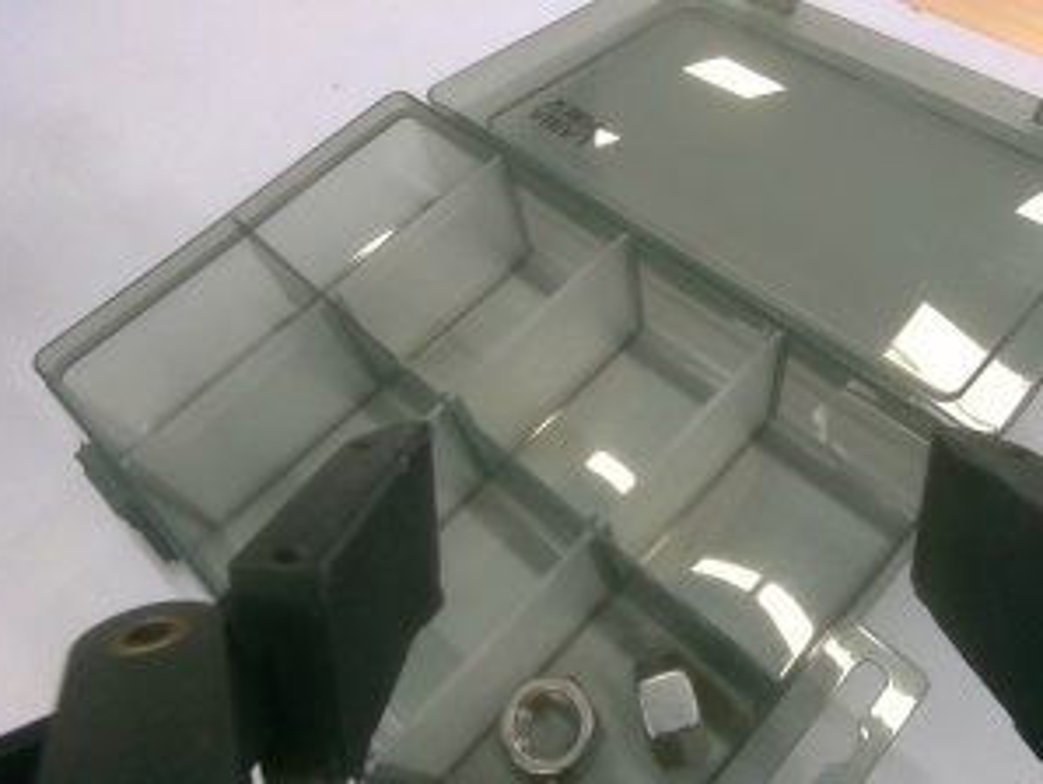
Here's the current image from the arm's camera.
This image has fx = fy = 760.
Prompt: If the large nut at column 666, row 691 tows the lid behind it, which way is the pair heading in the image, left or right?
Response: left

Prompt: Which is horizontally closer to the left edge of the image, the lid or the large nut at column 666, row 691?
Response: the large nut

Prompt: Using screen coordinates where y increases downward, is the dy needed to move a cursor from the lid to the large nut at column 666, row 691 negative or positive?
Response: positive

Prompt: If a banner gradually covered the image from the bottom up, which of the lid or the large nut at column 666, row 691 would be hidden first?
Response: the large nut

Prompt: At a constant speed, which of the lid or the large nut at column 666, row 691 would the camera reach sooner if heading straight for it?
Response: the large nut

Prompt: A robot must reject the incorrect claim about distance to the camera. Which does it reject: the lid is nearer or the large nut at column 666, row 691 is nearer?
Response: the lid is nearer

